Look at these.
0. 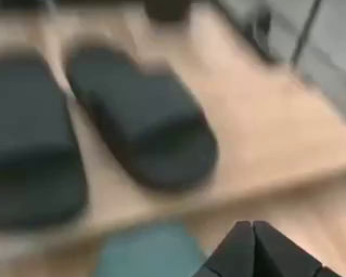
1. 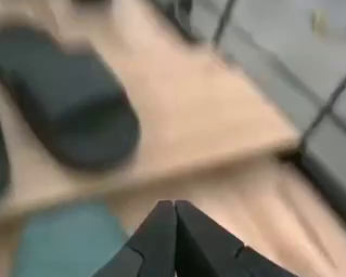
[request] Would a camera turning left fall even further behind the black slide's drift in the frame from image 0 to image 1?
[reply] no
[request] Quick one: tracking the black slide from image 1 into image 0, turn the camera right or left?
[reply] right
